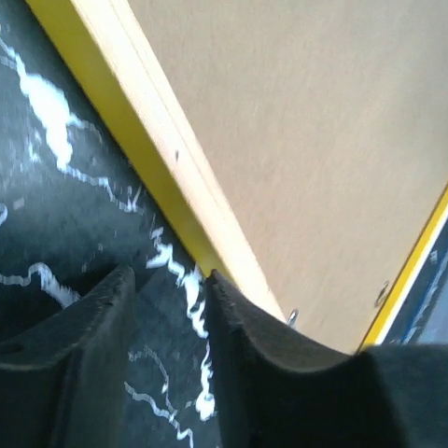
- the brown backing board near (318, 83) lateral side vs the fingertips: Right.
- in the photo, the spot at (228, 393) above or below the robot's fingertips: Below.
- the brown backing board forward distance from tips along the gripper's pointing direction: 9.5 centimetres.
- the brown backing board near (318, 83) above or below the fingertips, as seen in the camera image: Above.
